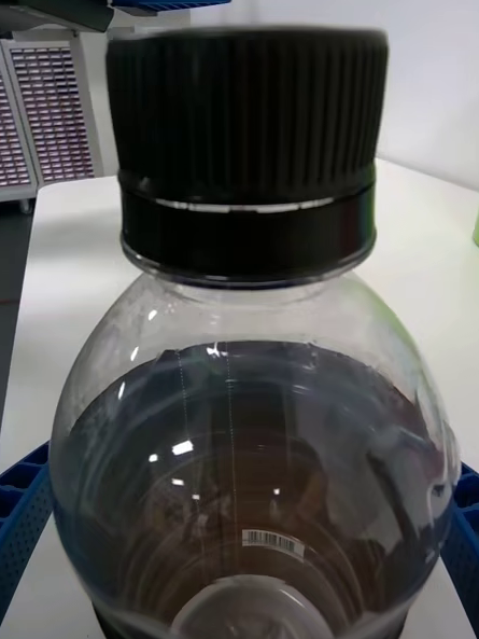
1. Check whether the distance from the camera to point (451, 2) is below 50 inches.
Yes
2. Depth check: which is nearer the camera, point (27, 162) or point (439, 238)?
Point (439, 238)
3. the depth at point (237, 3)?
49.1 inches
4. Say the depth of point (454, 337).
12.1 inches
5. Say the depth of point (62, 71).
103.4 inches
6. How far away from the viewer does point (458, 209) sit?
21.4 inches
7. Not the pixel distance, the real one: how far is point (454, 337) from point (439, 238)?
7.8 inches
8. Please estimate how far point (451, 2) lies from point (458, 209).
12.2 inches
